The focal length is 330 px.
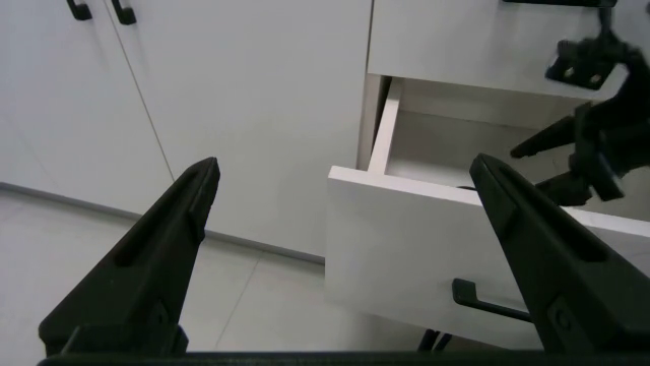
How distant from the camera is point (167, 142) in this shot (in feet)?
1.973

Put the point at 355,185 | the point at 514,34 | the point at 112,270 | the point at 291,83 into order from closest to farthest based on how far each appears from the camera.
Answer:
the point at 112,270, the point at 355,185, the point at 514,34, the point at 291,83

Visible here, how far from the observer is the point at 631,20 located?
0.334 m

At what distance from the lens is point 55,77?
22.62 inches

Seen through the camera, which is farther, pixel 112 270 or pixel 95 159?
pixel 95 159

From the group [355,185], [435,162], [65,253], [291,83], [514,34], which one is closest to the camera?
[355,185]

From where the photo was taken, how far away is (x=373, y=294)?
39.0 centimetres

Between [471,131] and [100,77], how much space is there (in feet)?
2.209

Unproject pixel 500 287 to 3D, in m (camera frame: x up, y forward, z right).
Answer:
(-0.096, 0.321, 0.172)

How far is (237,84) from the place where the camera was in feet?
1.602

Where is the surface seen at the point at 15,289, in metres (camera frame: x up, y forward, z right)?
(-0.230, 0.753, -0.715)

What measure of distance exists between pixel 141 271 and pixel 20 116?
848 millimetres

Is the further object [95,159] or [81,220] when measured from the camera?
[81,220]

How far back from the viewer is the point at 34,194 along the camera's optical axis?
93.4 cm

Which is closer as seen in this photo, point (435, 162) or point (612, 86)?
point (612, 86)

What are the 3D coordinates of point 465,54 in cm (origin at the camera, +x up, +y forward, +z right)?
(16.1, 38.9, 16.8)

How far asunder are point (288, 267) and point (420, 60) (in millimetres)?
528

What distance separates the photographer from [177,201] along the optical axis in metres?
0.100

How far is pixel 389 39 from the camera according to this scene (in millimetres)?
398

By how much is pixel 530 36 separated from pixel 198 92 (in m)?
0.454

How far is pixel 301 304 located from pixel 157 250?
26.08 inches

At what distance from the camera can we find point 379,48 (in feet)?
1.339

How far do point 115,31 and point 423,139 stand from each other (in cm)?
53.2
